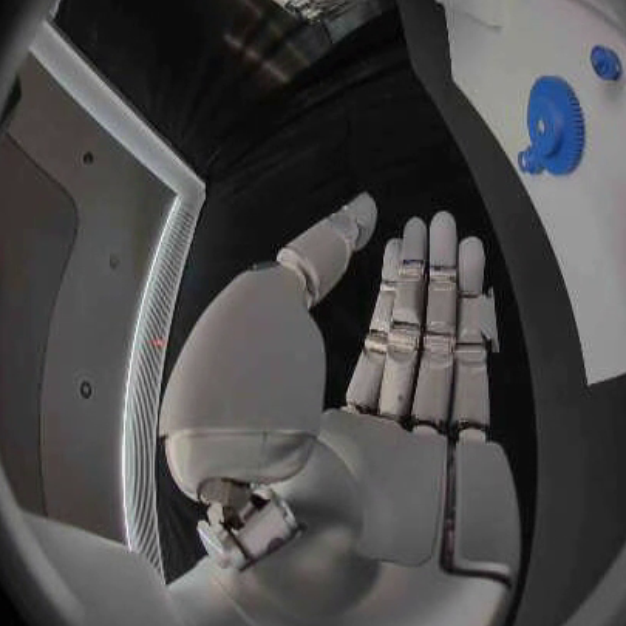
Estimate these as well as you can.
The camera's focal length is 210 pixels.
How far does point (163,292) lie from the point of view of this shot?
The picture puts point (163,292) at a depth of 1.159 m.
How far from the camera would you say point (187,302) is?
The camera's distance to point (187,302) comes out to 1.110 m.
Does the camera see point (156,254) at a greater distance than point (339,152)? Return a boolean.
true
